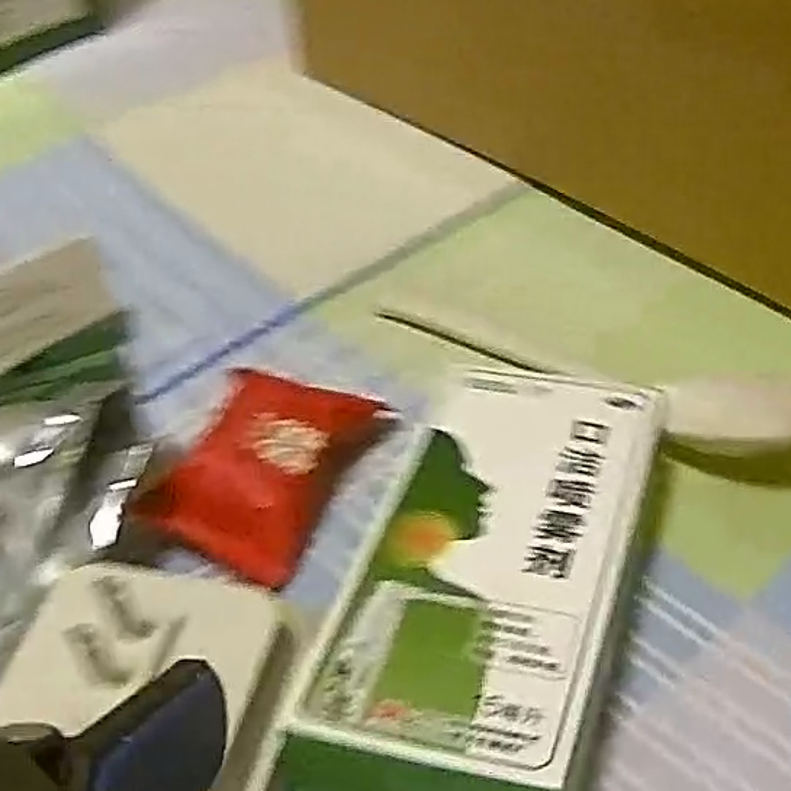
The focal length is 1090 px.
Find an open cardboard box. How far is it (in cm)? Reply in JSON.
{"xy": [714, 41], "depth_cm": 29.7}
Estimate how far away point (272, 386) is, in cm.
28.4
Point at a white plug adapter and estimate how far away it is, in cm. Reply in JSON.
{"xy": [211, 620], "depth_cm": 21.5}
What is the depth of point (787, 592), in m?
0.254
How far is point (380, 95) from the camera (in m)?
0.435
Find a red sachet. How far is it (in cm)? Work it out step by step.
Pixel: (264, 455)
Edges: (206, 425), (326, 506)
Span in the image = √((326 - 206)² + (506 - 425)²) = 145 px
Physical span ≈ 3.8 cm
Distance from the camera = focal length · physical span / span in the image = 1090 · 3.8 / 145 = 28.6 cm
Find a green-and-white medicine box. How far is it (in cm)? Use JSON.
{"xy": [497, 607], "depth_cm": 21.3}
